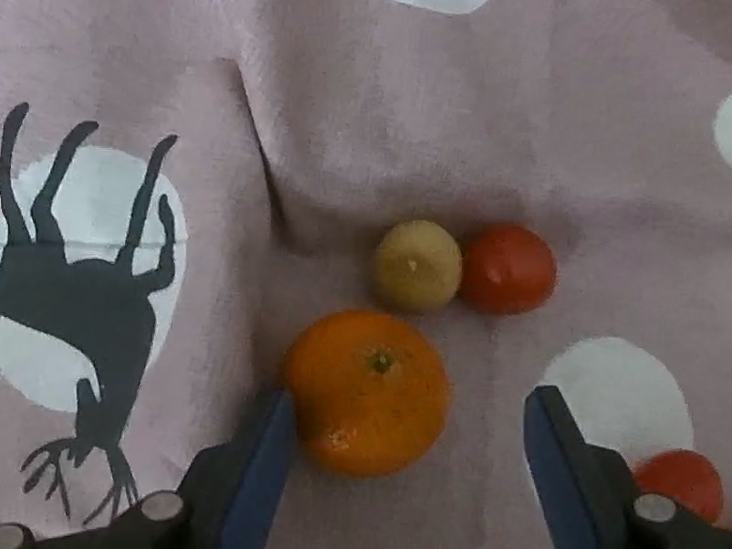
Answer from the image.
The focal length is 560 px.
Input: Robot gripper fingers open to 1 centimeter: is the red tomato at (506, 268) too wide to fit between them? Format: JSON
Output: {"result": true}
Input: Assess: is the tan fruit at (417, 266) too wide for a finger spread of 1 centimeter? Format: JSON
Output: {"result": true}
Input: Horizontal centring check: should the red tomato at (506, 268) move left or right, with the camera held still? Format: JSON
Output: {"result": "left"}
